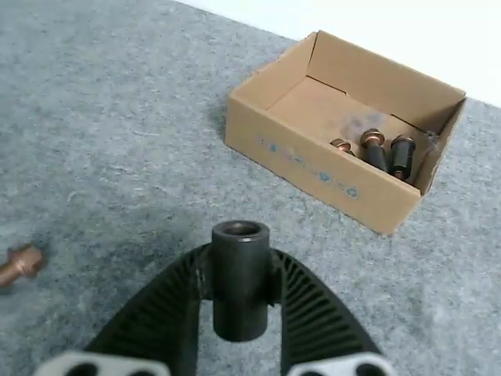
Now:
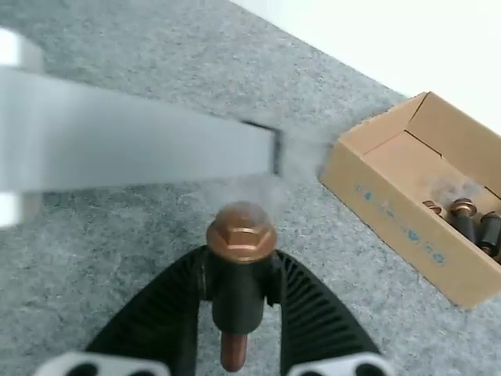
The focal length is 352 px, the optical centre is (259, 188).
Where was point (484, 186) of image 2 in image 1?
[391, 114]
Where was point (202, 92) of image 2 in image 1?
[79, 79]
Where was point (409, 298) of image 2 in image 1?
[333, 238]
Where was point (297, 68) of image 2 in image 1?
[185, 34]
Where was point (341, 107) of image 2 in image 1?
[238, 66]
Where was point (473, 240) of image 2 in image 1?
[385, 167]
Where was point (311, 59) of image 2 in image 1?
[200, 22]
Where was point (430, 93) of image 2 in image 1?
[320, 32]
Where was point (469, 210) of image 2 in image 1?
[377, 139]
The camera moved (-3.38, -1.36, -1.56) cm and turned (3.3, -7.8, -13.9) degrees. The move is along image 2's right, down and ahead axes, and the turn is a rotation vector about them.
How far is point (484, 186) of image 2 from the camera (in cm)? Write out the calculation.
Match in image 1: (391, 114)
Lens distortion: small
With the camera's turn undone = (391, 114) rotated by (-3.3, 7.8, 13.9) degrees = (460, 172)
Disparity in x = 460 - 484 = -24 px
Pixels from centre = 460 - 259 = 201 px
Depth = (focal length * move right - pixels from centre * move ahead) / disparity = (352 * (-3.38) - 201 * (-1.56)) / (-24) = (-1189.76 - (-313.56)) / (-24) = -876.2 / (-24) = 36.5 cm
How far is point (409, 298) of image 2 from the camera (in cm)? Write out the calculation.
Match in image 1: (333, 238)
Lens distortion: small
With the camera's turn undone = (333, 238) rotated by (-3.3, 7.8, 13.9) degrees = (368, 284)
Disparity in x = 368 - 409 = -41 px
Pixels from centre = 368 - 259 = 109 px
Depth = (focal length * move right - pixels from centre * move ahead) / disparity = (352 * (-3.38) - 109 * (-1.56)) / (-41) = (-1189.76 - (-170.04)) / (-41) = -1019.72 / (-41) = 24.9 cm
